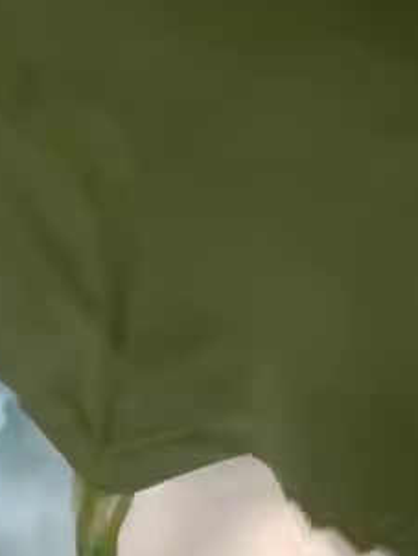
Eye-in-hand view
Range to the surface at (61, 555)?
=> I'd estimate 0.126 metres.
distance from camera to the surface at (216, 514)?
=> Close to 0.137 metres.
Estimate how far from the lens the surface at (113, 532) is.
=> 0.131 metres.
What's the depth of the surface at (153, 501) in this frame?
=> I'd say 0.135 metres.
